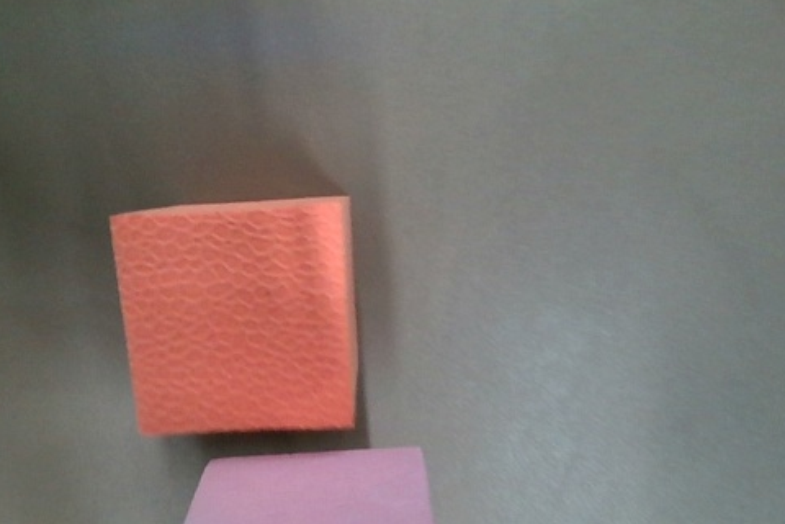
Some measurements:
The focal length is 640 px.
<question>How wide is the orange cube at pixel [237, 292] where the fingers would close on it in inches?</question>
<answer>2.4</answer>
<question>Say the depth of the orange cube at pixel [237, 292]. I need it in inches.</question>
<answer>6.4</answer>
